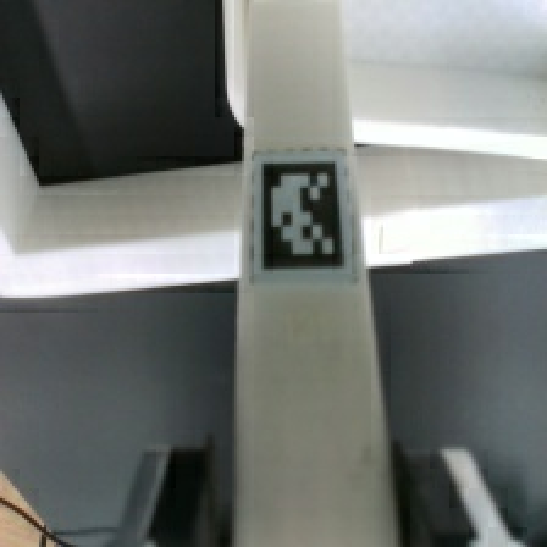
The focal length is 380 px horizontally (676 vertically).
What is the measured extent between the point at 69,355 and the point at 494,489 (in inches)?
14.69

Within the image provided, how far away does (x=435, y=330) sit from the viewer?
0.26m

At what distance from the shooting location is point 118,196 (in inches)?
8.20

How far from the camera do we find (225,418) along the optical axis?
32.2cm

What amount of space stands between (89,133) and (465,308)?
23.3 cm

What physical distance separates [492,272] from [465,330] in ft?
0.11

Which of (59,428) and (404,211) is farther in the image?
(59,428)

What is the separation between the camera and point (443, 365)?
0.919 ft

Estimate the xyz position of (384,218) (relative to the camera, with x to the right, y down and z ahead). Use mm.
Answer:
(51, -13, 182)

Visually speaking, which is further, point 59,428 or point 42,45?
point 59,428

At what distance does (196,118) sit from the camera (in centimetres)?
19.6

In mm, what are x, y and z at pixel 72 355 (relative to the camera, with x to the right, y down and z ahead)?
(-153, 36, 288)

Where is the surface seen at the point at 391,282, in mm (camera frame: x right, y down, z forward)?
(72, 5, 244)

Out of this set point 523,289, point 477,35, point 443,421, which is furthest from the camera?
point 443,421

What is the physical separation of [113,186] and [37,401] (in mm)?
175

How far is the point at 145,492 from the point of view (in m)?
0.07

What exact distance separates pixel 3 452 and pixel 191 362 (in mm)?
212

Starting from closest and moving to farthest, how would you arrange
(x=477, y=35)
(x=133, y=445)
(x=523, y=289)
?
(x=477, y=35) < (x=523, y=289) < (x=133, y=445)

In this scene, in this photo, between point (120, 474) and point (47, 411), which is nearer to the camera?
point (47, 411)

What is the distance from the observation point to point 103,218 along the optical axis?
20.3 centimetres

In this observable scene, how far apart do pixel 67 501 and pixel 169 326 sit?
0.22 metres

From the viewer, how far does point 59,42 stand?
181 mm

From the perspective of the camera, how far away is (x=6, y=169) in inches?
7.76
